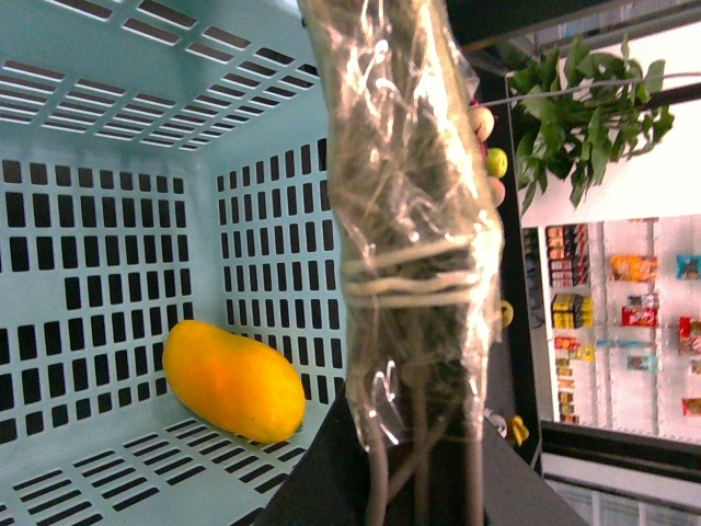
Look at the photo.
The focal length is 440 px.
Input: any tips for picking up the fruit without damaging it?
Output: grip gently, don't squeeze
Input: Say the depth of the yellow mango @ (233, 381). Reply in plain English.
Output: Roughly 30.5 cm.
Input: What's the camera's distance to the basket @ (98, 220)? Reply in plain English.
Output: Depth: 30.9 cm.
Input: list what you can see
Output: basket, yellow-orange fruit, gripper, green leaves, snack packets, small round fruits
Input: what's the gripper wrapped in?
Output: It's wrapped in clear plastic.
